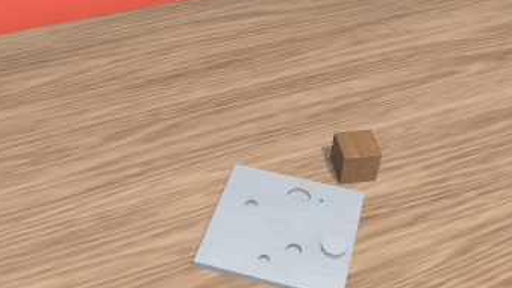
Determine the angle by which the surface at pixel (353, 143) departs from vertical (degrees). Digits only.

90

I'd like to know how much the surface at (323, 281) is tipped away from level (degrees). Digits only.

0

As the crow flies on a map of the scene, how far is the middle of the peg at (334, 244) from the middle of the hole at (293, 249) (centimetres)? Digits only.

4.1

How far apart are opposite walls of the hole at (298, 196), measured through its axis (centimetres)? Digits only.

2.6

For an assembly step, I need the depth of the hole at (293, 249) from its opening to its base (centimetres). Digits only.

0.6

